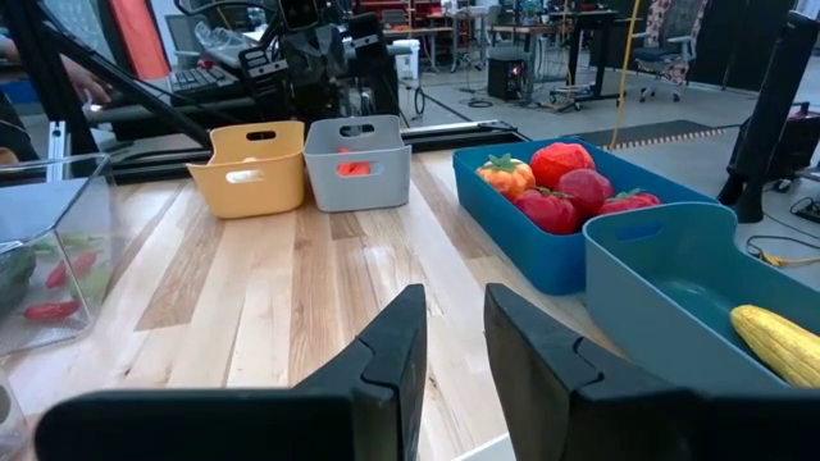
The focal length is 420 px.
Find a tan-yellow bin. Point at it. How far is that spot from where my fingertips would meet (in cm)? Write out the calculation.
Where the fingertips would meet: pixel (457, 306), depth ≈ 10.9 cm
Tan-yellow bin: pixel (249, 179), depth ≈ 51.3 cm
Ahead = object depth - fingertip depth = 51.3 - 10.9 = 40.4 cm
Right of the fingertips ≈ -21.9 cm
Down from the fingertips ≈ -8.7 cm
Distance = √(ahead² + right² + down²) = √(40.4² + (-21.9)² + (-8.7)²) = 46.8 cm
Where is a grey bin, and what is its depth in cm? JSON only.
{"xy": [368, 135], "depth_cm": 68.4}
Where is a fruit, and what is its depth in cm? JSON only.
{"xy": [784, 345], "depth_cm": 27.1}
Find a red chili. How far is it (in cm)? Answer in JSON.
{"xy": [49, 311], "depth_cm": 33.8}
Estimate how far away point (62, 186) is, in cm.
46.8
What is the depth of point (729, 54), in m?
5.284
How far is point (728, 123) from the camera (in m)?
4.242
